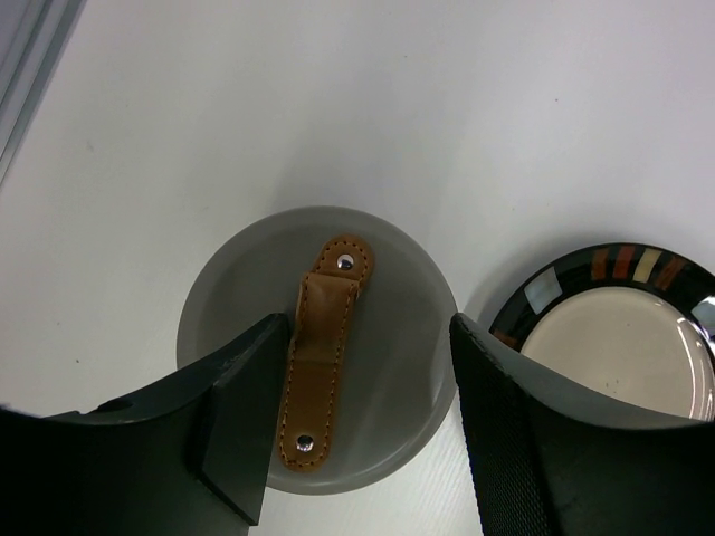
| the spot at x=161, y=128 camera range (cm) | 31.2 |
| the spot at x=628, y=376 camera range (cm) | 32.6 |
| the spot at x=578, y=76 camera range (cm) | 33.5 |
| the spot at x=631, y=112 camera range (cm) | 33.7 |
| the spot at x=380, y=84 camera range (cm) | 32.4 |
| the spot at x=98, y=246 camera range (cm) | 30.8 |
